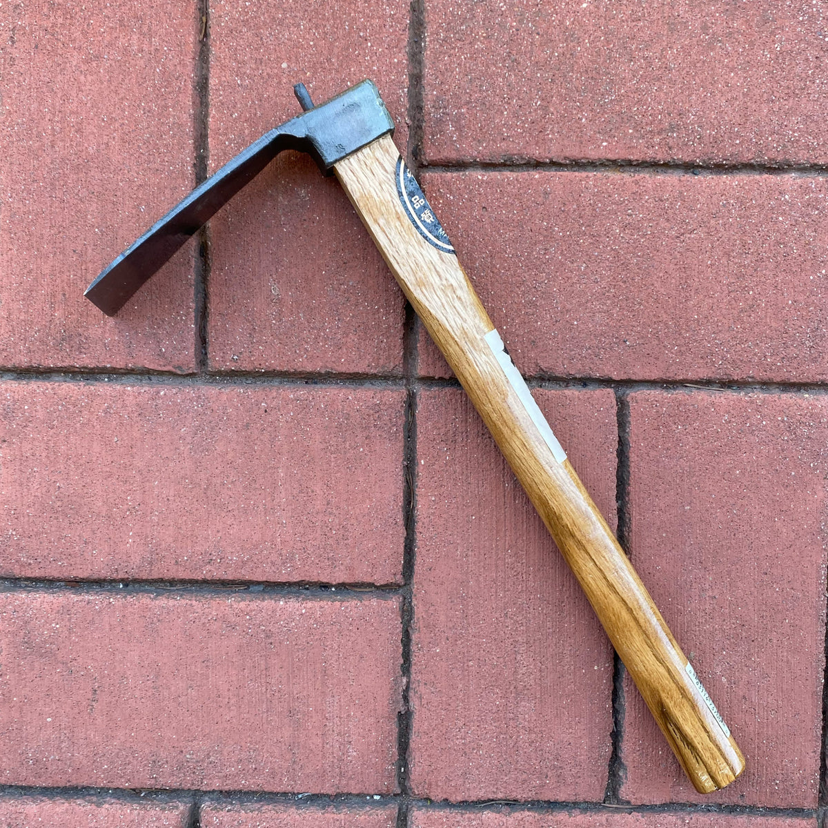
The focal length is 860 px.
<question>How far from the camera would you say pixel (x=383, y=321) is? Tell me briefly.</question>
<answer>Its depth is about 431 mm.</answer>
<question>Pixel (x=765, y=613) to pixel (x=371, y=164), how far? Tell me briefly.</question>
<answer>My estimate is 294 mm.</answer>
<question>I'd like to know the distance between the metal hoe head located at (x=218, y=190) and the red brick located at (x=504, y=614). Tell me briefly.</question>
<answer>Best guess: 248 mm.</answer>
